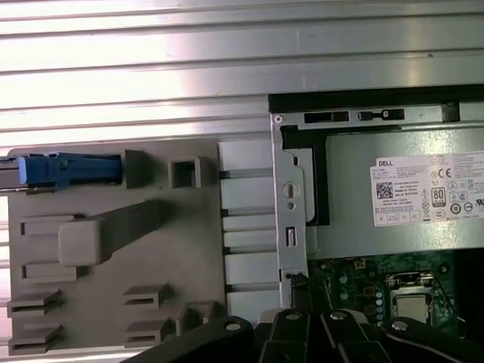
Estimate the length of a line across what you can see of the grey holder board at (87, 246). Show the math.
Actual size ≈ 21.4 cm
Edges: (11, 251), (221, 240)
Size in pixels = √((221 − 11)² + (251 − 240)²) = 210 px
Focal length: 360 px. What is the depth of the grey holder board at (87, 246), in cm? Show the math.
Distance = focal length × actual size ÷ size in pixels = 360 × 21.4 ÷ 210 = 36.7 cm
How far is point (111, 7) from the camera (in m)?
0.382
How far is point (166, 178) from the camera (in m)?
0.371
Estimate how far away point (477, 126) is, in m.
0.224
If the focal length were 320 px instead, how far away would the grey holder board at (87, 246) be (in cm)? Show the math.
Distance = focal length × actual size ÷ size in pixels = 320 × 21.4 ÷ 210 = 32.6 cm
